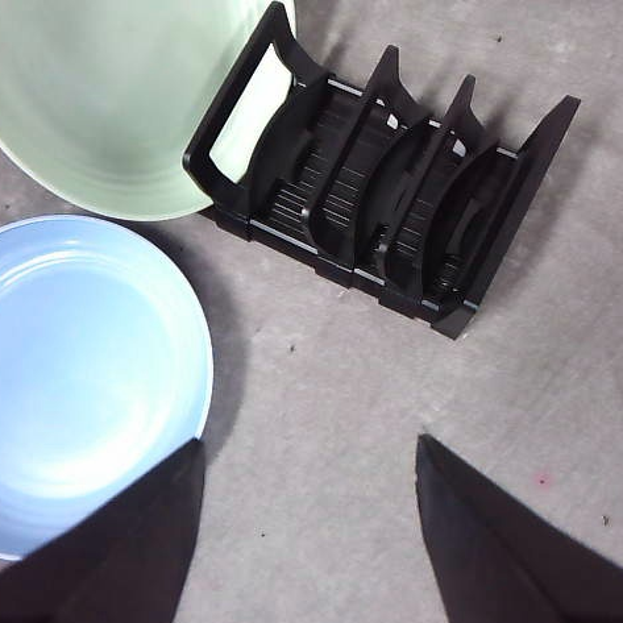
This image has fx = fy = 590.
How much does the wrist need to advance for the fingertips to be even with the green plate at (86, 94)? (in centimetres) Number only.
23.4
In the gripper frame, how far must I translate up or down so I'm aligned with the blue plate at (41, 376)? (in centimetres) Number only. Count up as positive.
-9.6
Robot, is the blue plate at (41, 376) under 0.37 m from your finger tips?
Yes.
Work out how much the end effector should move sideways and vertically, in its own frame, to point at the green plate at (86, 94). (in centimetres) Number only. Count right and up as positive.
[-11.8, 6.7]
